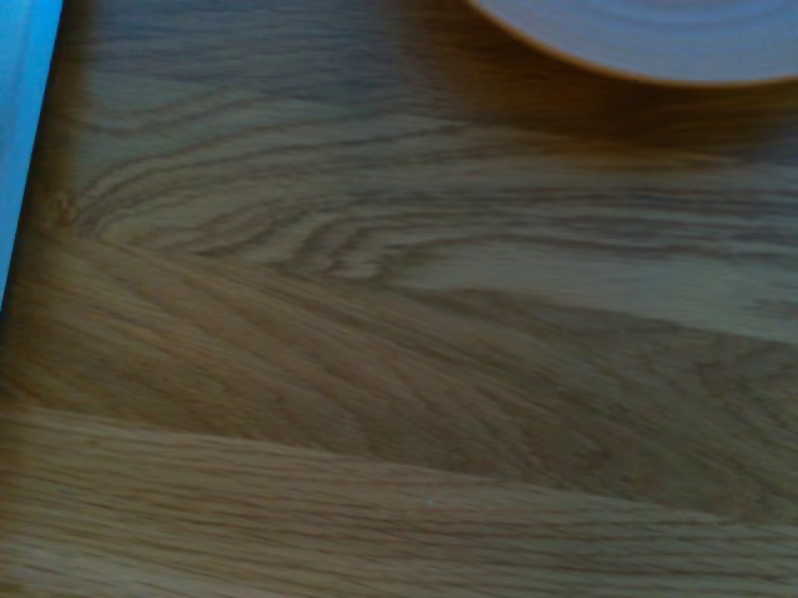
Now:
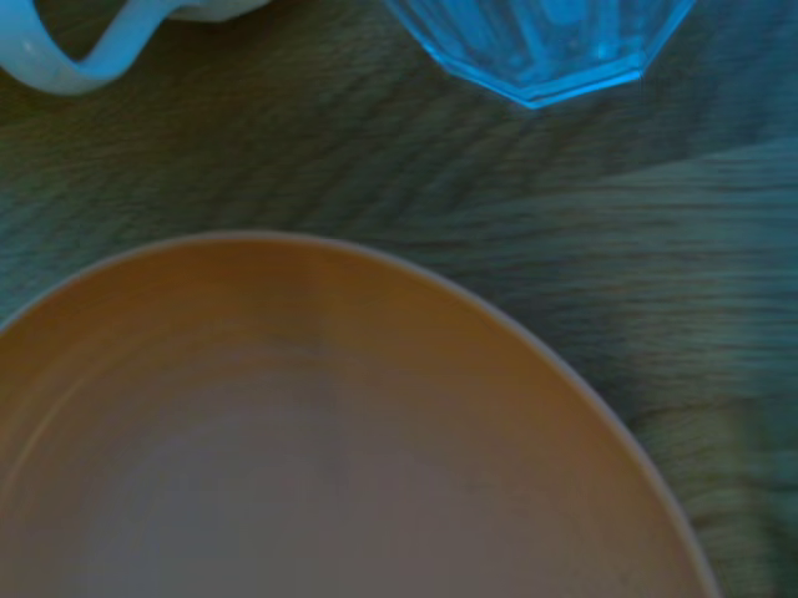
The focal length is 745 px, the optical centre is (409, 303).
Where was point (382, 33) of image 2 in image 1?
out of view
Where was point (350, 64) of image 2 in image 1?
out of view
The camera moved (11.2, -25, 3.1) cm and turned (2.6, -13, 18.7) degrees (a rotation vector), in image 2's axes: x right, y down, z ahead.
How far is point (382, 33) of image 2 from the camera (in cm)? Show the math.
Same point in image 1: out of view, so can't triangulate
Depth ≈ 17.9 cm
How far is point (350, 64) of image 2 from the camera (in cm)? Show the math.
Same point in image 1: out of view, so can't triangulate
Depth ≈ 18.1 cm
